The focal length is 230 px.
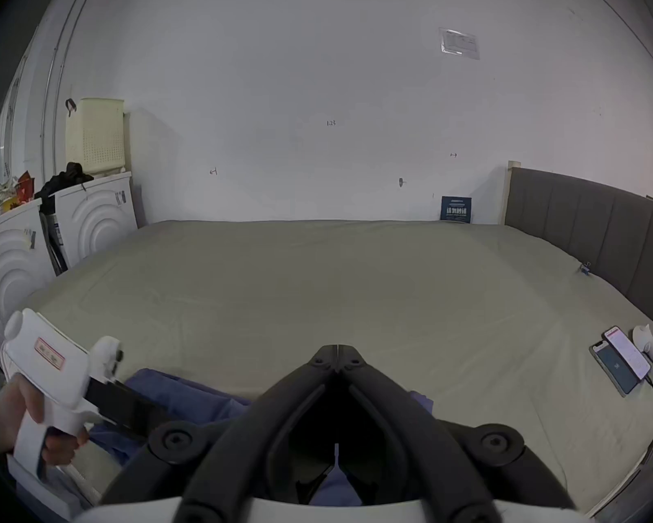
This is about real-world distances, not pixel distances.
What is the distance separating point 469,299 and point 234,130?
1228 millimetres

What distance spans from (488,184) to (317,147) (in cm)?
91.7

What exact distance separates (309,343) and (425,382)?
7.46 inches

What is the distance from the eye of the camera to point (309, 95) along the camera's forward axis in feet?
2.977

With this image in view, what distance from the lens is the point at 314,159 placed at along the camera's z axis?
1.037 metres

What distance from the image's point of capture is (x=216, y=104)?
94.5 cm

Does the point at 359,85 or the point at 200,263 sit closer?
the point at 200,263

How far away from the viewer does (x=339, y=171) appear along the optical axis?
41.46 inches

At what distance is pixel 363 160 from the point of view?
1.020 m

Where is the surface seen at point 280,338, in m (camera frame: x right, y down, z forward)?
(-0.079, 0.130, 0.375)

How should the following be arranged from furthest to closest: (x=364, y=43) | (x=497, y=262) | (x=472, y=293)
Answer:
1. (x=364, y=43)
2. (x=497, y=262)
3. (x=472, y=293)

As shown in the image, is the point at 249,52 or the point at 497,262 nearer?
the point at 497,262

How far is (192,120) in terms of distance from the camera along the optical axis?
3.231 ft

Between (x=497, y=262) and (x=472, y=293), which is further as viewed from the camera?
(x=497, y=262)

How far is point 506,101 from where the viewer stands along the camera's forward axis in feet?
2.535

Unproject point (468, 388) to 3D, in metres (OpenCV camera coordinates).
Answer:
(0.196, 0.185, 0.256)

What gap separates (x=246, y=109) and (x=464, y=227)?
1213 millimetres

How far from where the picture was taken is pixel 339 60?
81.6cm

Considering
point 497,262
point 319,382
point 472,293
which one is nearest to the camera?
point 319,382

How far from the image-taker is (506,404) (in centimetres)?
21.4

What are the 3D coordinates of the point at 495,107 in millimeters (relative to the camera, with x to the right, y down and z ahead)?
(875, -797, 803)

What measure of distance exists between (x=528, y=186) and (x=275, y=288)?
44.16 inches

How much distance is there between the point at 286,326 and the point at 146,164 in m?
1.484
